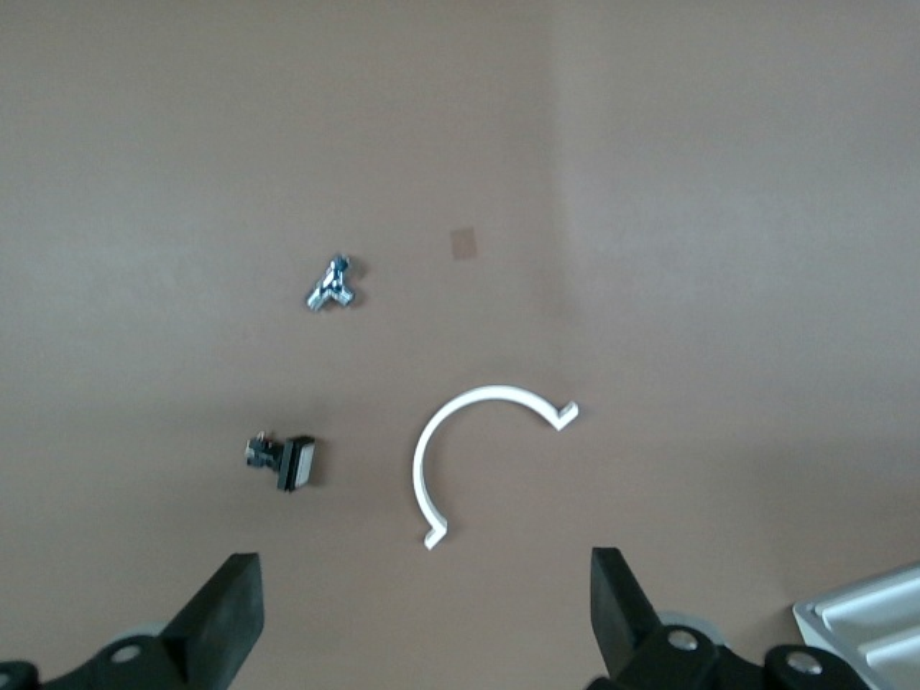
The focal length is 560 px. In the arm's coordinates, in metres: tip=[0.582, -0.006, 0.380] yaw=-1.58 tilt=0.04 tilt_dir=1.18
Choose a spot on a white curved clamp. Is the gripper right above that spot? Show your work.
White curved clamp: at (512, 394)
Spot straight below the gripper: (470, 385)
Gap right in the picture ≈ 0.041 m
Gap up in the picture ≈ -0.008 m
Picture right, in the arm's axes = (cos(yaw), sin(yaw)) = (cos(-1.58), sin(-1.58)) = (-0.009, -1.000)
Picture up, in the arm's axes = (-sin(yaw), cos(yaw)) = (1.000, -0.009)
Move = gap right × picture right + gap up × picture up = 0.041 × (-0.009, -1.000) + (-0.008) × (1.000, -0.009) = (-0.008, -0.041) m
Target = tip + move = (0.582, -0.006) + (-0.008, -0.041) = (0.574, -0.047) m
Distance to move = √((-0.008)² + (-0.041)²) = 0.042 m
Lined up (within 0.02 m)? 0.042 ≥ 0.02, so no
